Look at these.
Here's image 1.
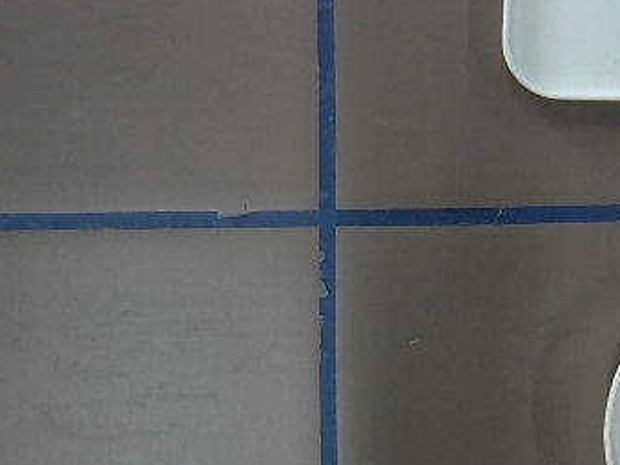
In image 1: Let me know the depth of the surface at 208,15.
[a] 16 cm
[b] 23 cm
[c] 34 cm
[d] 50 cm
d
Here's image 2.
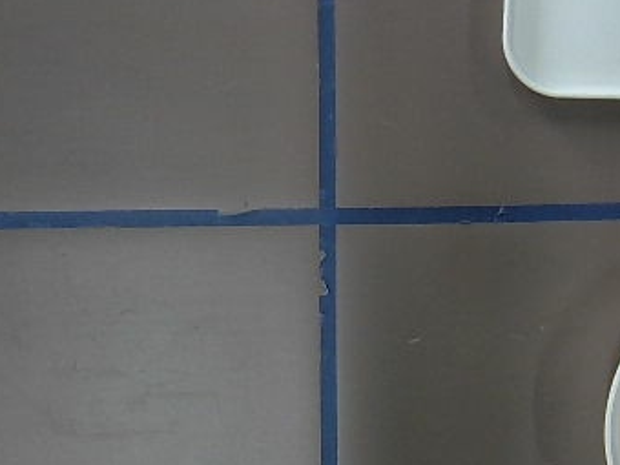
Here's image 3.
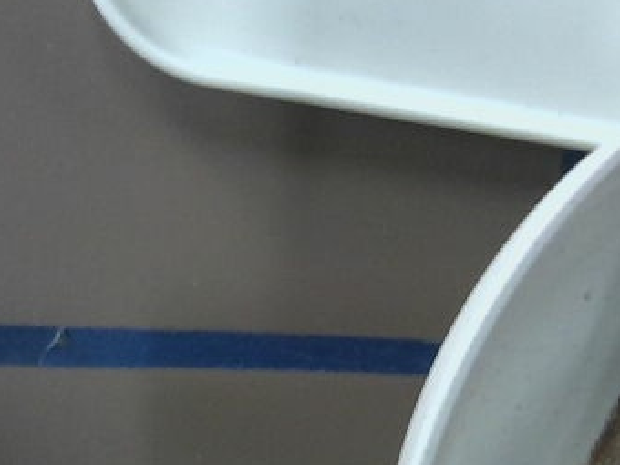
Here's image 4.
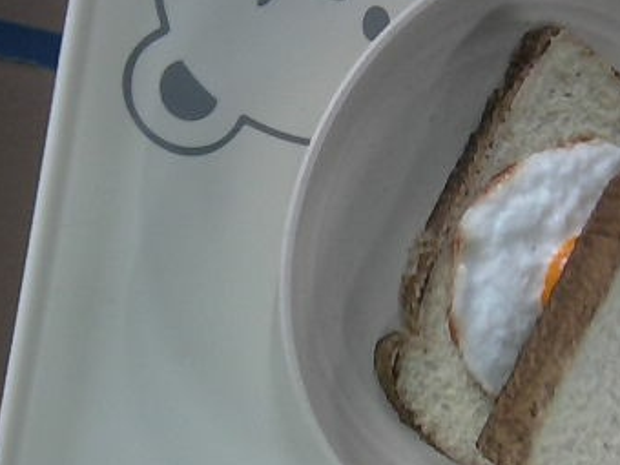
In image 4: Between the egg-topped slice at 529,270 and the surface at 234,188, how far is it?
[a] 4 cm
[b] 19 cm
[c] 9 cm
c
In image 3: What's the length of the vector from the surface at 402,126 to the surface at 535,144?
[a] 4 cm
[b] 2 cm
a
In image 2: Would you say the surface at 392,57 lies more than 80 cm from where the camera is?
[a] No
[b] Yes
a
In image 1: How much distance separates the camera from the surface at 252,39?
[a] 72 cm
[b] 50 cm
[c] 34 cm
b
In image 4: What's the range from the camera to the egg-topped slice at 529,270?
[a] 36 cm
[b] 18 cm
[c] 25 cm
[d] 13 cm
c
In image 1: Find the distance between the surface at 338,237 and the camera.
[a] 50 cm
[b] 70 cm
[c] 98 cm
a
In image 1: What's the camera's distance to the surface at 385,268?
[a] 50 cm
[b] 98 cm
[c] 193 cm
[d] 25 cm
a
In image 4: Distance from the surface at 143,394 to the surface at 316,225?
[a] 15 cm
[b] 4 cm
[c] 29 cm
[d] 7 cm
d
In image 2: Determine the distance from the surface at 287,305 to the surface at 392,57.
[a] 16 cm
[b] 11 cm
a
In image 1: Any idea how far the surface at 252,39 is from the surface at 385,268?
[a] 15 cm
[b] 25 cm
a
